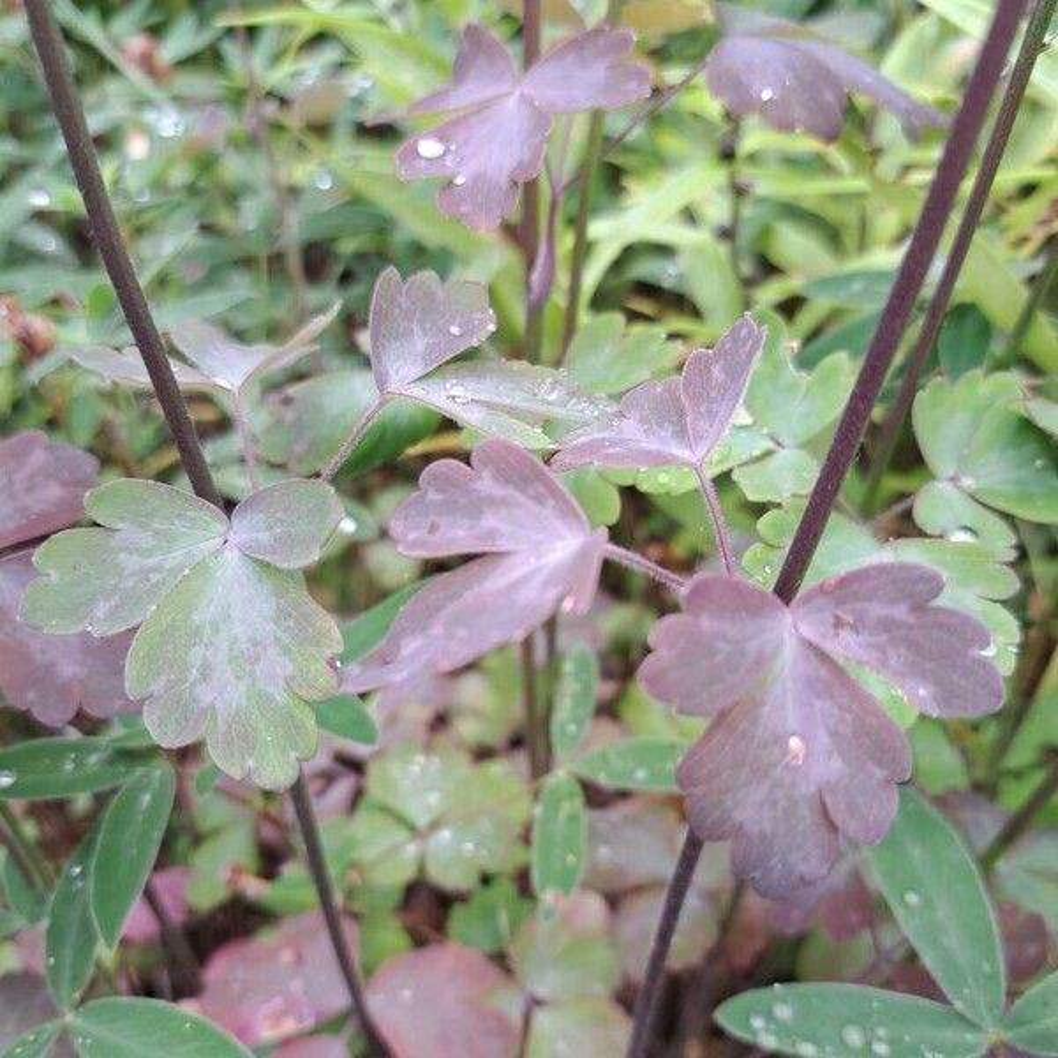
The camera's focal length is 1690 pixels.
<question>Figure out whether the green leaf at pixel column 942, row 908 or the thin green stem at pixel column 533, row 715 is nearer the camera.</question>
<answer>green leaf</answer>
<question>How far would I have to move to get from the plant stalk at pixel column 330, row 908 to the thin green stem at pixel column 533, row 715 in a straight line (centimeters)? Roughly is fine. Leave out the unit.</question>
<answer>9</answer>
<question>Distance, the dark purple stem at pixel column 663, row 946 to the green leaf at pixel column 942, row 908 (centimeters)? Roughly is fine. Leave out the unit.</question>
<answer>5</answer>
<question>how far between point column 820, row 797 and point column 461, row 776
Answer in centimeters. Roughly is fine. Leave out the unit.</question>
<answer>16</answer>
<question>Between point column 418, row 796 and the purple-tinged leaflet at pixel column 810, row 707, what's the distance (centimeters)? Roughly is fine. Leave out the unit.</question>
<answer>17</answer>
